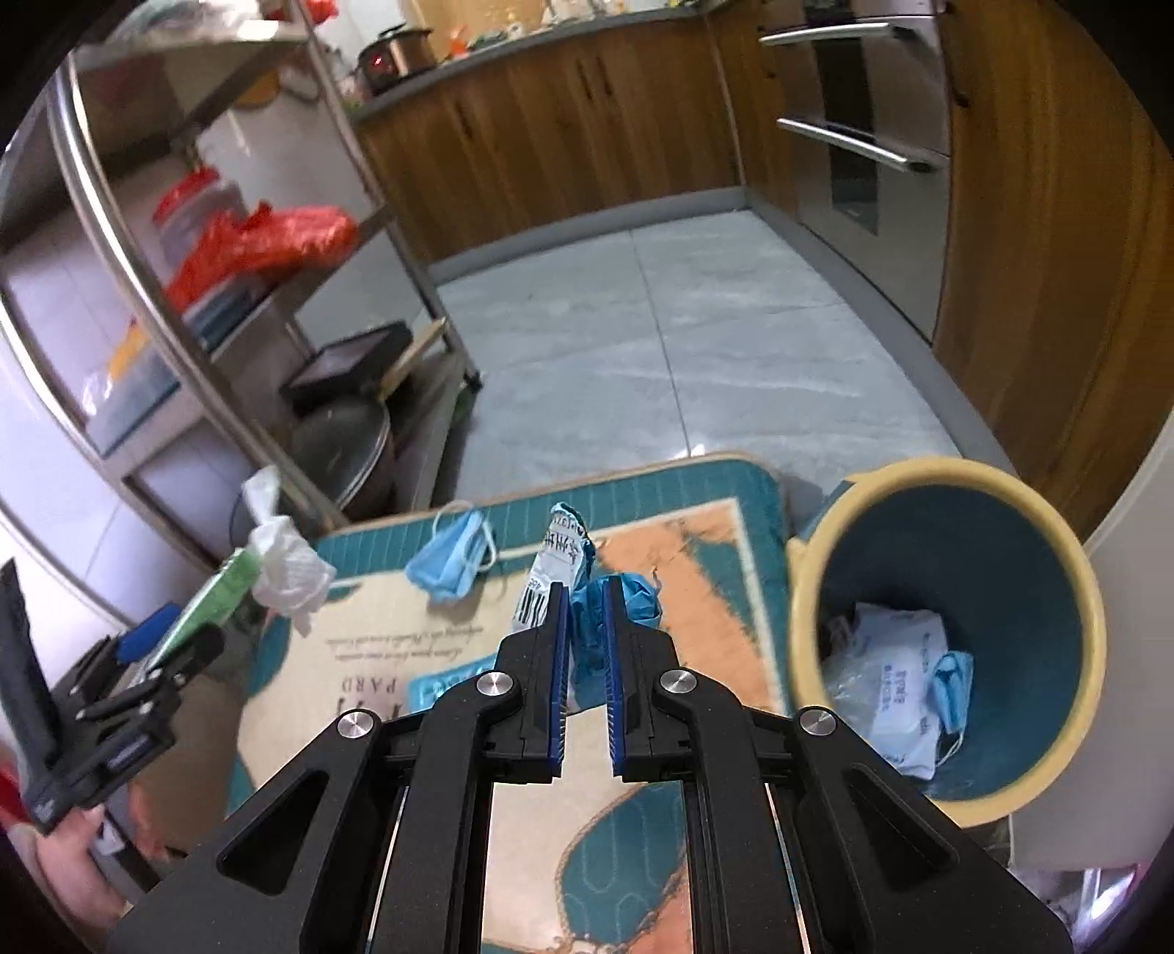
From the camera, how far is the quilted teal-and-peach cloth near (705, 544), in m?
0.318 m.
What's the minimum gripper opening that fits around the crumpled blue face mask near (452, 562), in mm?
It's about 50 mm across.
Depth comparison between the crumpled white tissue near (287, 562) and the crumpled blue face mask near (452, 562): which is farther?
The crumpled blue face mask is more distant.
